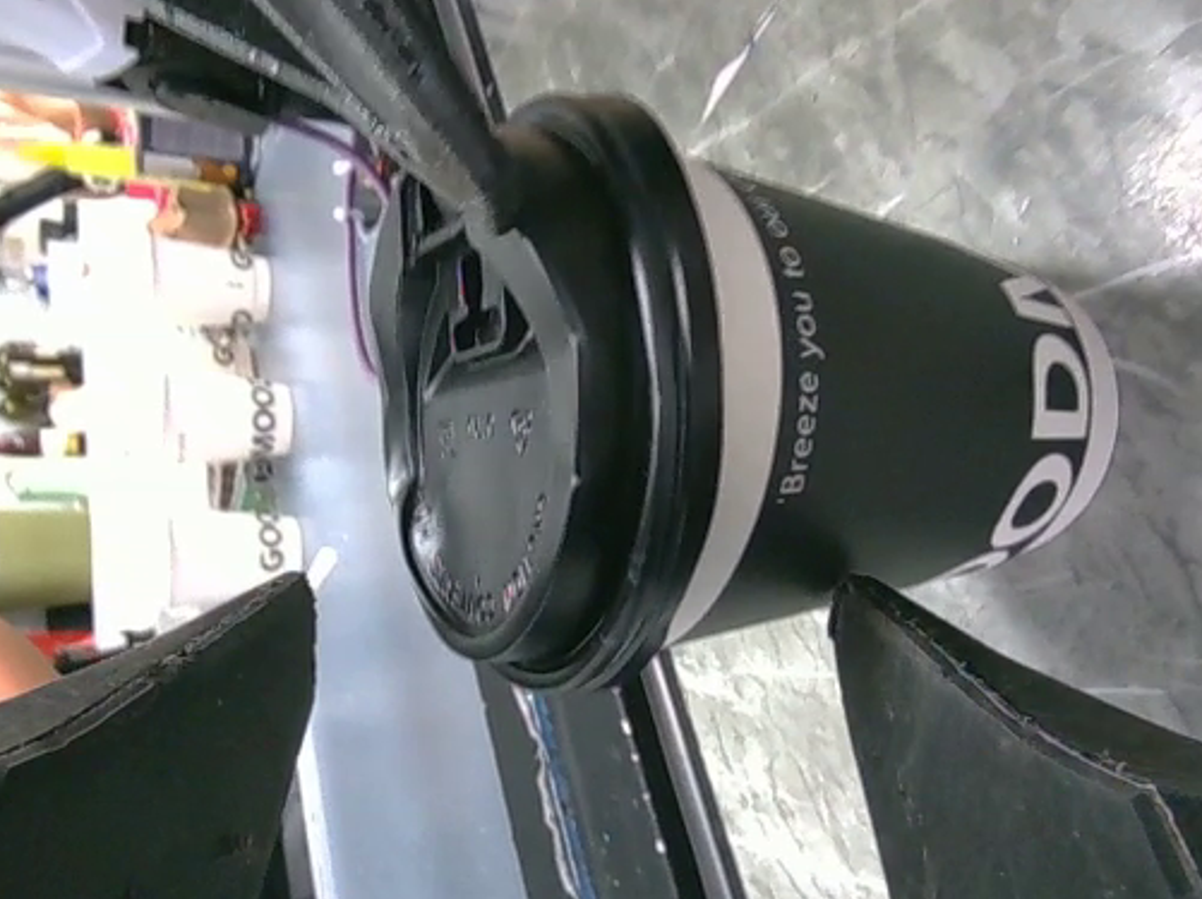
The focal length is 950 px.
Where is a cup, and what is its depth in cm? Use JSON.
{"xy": [699, 396], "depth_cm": 11.1}
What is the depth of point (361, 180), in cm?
58.7
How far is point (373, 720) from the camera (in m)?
0.607
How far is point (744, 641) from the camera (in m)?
0.277
